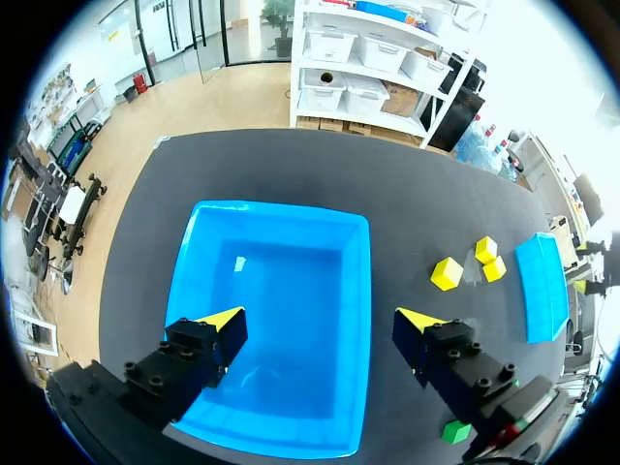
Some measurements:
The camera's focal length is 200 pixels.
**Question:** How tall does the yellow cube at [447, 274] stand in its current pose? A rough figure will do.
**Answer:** 3 cm

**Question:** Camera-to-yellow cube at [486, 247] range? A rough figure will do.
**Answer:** 25 cm

